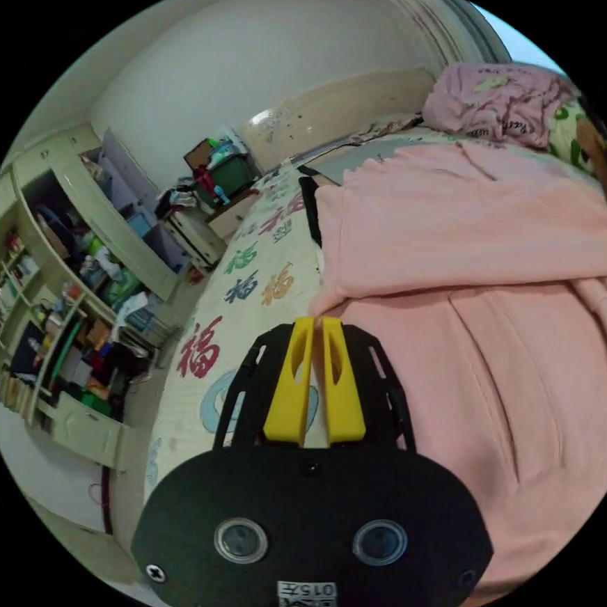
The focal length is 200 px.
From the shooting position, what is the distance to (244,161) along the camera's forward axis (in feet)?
5.620

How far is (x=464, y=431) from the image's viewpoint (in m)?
0.090

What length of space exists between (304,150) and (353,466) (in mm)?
2387

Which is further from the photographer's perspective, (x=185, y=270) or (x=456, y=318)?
(x=185, y=270)

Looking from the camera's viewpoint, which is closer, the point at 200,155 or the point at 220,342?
the point at 220,342

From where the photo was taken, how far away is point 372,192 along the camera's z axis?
0.380 m

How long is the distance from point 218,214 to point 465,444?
2089mm

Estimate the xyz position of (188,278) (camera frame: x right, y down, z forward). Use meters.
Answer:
(-1.521, -0.337, 2.336)

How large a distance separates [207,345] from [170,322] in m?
2.130

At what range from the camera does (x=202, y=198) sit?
177.8 cm

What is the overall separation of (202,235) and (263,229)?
1.714 metres

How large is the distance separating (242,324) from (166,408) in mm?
229

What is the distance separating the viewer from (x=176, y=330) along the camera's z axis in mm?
1779

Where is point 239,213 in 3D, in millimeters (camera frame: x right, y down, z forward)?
(-593, -832, 1662)

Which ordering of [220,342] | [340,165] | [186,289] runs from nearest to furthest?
1. [220,342]
2. [340,165]
3. [186,289]

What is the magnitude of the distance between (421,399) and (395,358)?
0.041 metres

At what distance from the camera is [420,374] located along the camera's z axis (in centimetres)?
13.6

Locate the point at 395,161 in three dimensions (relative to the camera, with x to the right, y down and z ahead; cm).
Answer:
(26.9, -43.4, 46.0)

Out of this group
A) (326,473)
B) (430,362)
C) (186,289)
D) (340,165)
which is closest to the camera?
(326,473)

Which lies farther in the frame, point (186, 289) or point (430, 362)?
point (186, 289)

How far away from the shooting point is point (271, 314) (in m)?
0.301

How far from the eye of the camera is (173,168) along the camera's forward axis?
1769mm

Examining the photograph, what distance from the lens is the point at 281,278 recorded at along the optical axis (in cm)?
34.5
